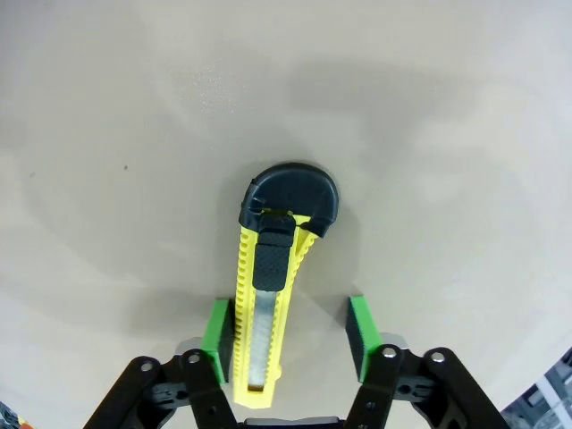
Range to the surface at <187, 114>, in inches? It's 4.9in away.
Please report the distance between the lens and the surface at <160, 172>. Give it in inches. Somewhere near 5.3in.
Say how far the surface at <248, 198> is from the surface at <187, 114>. Give it in inches. Looks like 1.7in.
